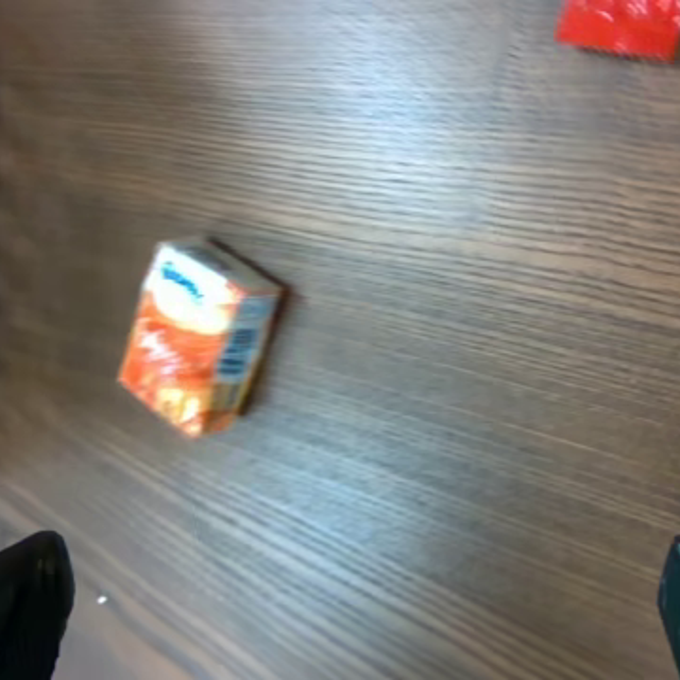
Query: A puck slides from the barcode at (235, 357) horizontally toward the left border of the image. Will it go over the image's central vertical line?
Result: no
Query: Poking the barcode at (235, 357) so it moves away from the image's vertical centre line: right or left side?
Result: right
